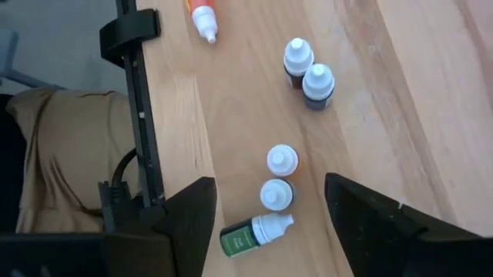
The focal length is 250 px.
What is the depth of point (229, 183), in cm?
17.9
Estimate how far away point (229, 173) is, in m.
0.180
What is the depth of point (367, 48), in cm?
16.7
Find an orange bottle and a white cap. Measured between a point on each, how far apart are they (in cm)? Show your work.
Orange bottle: at (204, 25), depth ≈ 18.6 cm
White cap: at (281, 156), depth ≈ 13.4 cm
Difference in the image plane ≈ 10.7 cm
Depth difference = 18.6 - 13.4 = 5.2 cm
Distance = √(difference in the image plane² + depth difference²) = √(10.7² + 5.2²) = 11.9 cm
